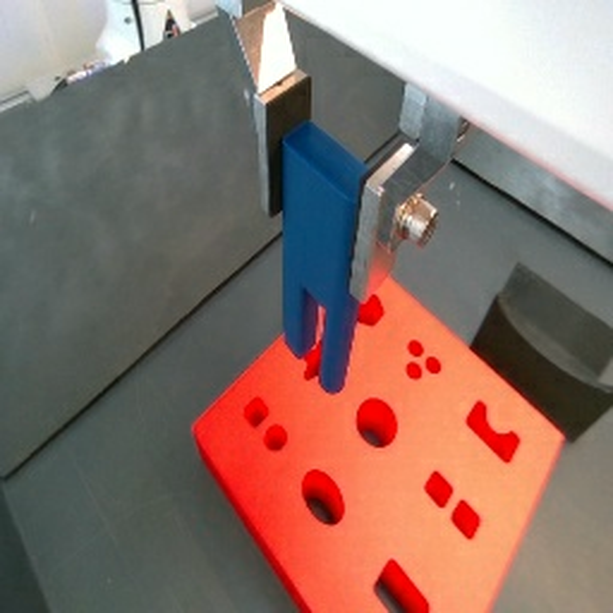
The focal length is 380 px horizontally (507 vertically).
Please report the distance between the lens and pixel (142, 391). 39.0 cm.
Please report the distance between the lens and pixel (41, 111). 34.8 cm.
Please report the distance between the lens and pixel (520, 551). 32.6 cm.
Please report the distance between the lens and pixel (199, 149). 43.1 cm.
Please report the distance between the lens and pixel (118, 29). 52.6 cm.
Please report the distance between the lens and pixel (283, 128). 14.2 cm.
